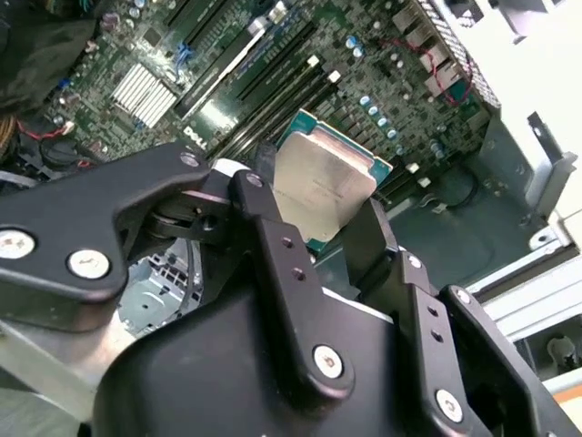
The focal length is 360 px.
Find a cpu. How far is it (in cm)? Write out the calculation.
Position in the image: (327, 188)
Edge pixels: (275, 157), (357, 209)
Span in the image = sqrt((357 - 275)**2 + (209 - 157)**2) = 97 px
Actual span ~ 4.1 cm
Distance from the camera = focal length * actual span / span in the image = 360 * 4.1 / 97 = 15.2 cm
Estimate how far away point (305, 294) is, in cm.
7.4
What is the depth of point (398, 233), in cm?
35.6
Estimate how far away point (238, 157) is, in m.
0.35
